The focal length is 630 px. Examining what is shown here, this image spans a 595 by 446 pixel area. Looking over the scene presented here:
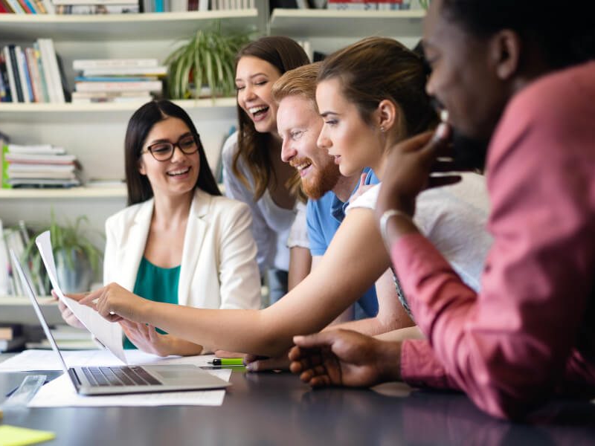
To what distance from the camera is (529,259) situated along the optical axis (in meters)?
0.60

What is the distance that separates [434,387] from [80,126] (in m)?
2.84

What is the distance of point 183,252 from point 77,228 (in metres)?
1.25

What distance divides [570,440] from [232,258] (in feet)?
5.09

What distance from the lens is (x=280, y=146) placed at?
2.37m

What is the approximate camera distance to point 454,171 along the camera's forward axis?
0.90 metres

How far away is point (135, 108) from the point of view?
2.96m

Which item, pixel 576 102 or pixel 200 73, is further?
pixel 200 73

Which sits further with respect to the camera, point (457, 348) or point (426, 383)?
point (426, 383)

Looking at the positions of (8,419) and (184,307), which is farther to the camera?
(184,307)

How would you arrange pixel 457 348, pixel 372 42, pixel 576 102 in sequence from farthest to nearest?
pixel 372 42, pixel 457 348, pixel 576 102

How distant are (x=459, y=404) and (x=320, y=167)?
3.23 ft

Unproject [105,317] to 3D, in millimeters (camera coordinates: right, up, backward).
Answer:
(-389, -193, -1292)

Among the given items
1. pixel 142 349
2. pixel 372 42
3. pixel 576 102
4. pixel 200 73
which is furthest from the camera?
pixel 200 73

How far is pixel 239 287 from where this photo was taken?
6.70 ft

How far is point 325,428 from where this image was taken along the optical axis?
75 cm

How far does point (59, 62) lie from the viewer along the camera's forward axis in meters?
3.13

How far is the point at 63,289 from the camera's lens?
299cm

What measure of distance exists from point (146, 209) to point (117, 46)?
137 cm

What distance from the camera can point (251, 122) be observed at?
7.79 ft

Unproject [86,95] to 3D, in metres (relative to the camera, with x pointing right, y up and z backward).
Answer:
(-1.00, 0.61, -3.02)

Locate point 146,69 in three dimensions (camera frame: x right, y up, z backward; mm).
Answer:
(-716, 727, -3006)

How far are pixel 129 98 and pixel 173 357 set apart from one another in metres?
1.86
